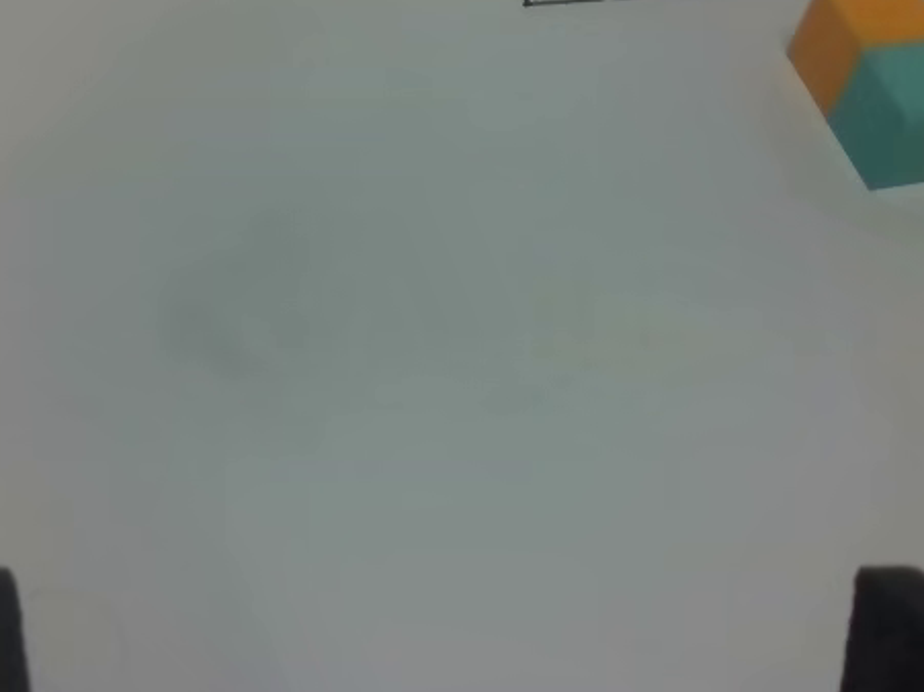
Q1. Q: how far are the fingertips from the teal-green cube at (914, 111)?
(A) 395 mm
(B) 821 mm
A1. A

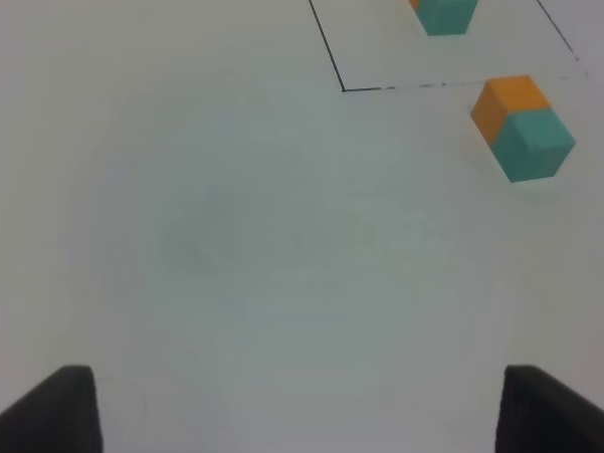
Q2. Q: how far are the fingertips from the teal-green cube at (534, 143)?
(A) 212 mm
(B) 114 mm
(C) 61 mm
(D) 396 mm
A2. D

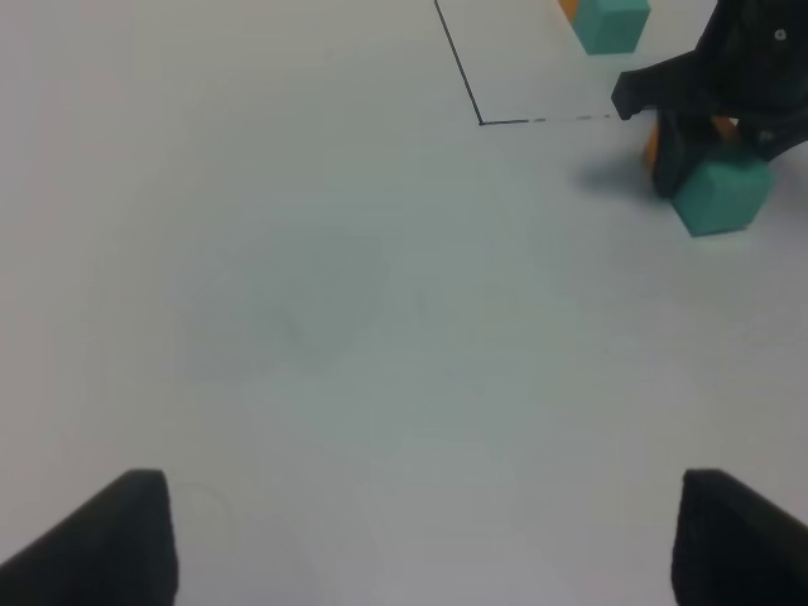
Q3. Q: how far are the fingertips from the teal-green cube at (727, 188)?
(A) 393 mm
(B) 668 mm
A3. A

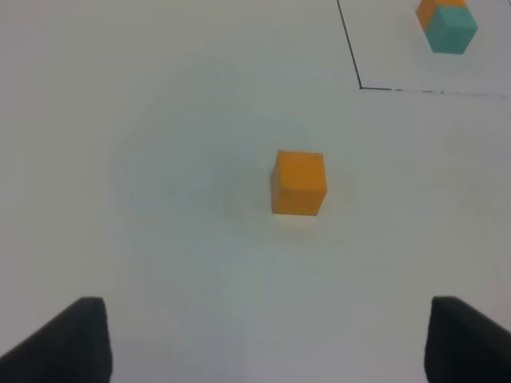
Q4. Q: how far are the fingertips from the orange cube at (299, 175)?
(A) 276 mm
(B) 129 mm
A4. A

